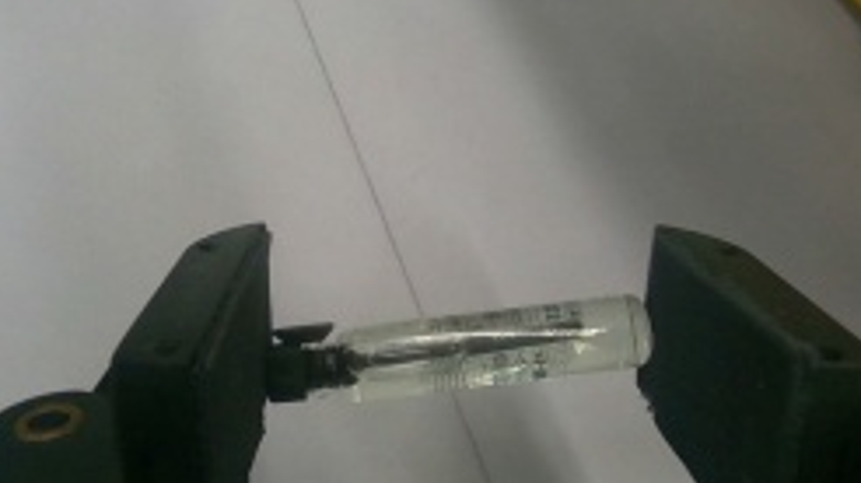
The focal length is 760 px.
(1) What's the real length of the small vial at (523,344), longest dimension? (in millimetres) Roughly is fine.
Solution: 35
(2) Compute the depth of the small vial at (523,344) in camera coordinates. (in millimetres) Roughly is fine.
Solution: 86
